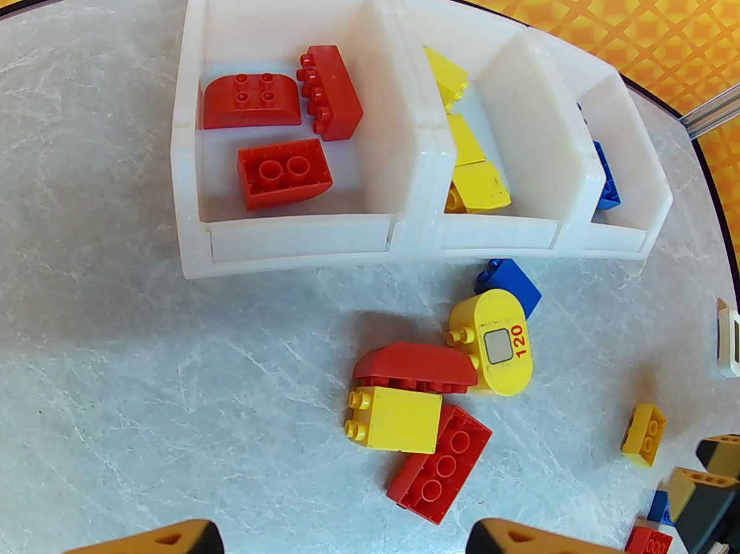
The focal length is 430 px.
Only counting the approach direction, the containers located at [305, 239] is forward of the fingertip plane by 13.9 cm.
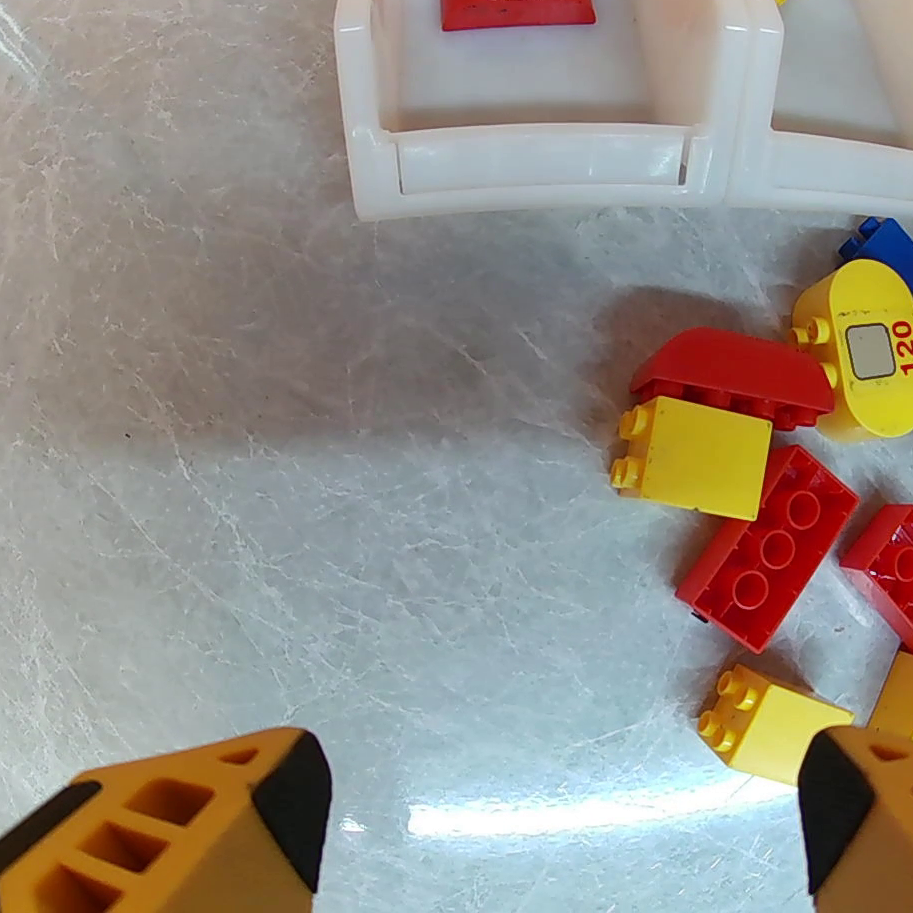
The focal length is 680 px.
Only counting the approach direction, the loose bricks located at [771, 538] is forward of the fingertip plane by 10.8 cm.
